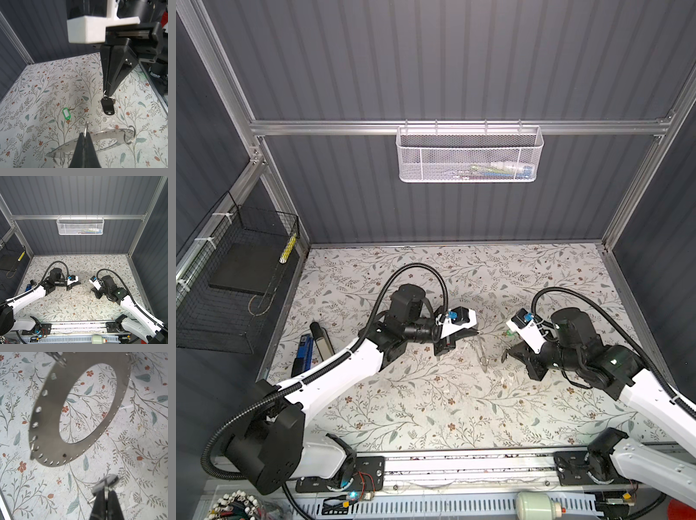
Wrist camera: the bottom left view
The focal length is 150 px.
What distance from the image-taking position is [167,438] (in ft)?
0.810

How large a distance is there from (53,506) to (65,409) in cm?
17.1

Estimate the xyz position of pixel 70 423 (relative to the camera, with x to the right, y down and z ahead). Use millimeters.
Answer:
(-26, -26, 307)

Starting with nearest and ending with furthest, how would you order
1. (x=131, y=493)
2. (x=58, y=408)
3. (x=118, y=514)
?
(x=118, y=514)
(x=58, y=408)
(x=131, y=493)

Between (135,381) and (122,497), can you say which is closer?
(122,497)

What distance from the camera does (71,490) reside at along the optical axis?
0.276m

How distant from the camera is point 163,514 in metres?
0.226

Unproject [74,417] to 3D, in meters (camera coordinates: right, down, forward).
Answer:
(-0.017, -0.038, 0.308)

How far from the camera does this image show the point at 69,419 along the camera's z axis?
31.0 centimetres

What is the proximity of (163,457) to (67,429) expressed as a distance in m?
0.189

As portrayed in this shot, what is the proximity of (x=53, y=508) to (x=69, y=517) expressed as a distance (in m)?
0.031

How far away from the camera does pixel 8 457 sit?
32.7 centimetres

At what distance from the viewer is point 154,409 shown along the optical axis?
26.5 centimetres

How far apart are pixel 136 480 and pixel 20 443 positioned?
239 millimetres

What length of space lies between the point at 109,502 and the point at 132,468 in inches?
7.28

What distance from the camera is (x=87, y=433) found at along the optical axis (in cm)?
29.2

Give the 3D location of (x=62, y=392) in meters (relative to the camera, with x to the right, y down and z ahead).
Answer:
(-0.016, -0.031, 0.110)

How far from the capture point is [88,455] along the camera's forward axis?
0.924 feet

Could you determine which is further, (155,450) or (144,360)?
(144,360)

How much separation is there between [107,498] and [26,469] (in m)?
0.252

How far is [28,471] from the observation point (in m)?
0.308

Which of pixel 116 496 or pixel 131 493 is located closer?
pixel 116 496

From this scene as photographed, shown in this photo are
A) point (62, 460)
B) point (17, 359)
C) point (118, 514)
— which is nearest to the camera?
point (118, 514)
